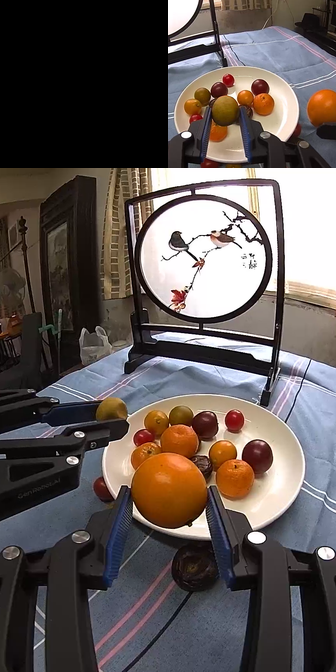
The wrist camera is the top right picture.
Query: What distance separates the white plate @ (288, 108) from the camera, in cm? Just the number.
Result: 26
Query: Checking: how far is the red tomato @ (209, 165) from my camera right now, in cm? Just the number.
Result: 16
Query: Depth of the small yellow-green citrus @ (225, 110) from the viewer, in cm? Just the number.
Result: 11
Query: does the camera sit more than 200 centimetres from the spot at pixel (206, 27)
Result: No.
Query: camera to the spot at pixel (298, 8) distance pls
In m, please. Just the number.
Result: 1.20
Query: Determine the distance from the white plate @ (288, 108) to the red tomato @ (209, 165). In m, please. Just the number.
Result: 0.18
